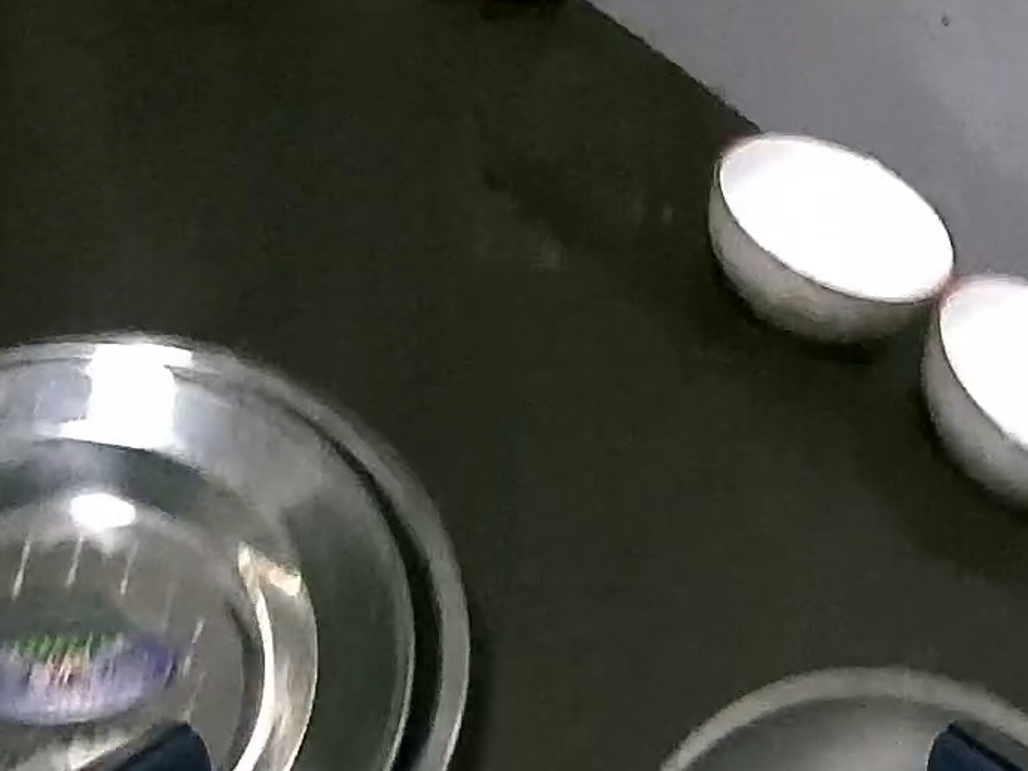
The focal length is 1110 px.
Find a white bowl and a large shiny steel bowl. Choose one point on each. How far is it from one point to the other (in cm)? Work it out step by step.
White bowl: pixel (866, 270), depth ≈ 36.6 cm
Large shiny steel bowl: pixel (48, 552), depth ≈ 24.7 cm
Gap across the image ≈ 24.3 cm
Depth gap = 36.6 - 24.7 = 11.9 cm
Straight-line distance = √(gap across the image² + depth gap²) = √(24.3² + 11.9²) = 27.1 cm
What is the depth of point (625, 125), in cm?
43.6
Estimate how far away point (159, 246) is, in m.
0.338
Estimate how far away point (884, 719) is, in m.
0.217
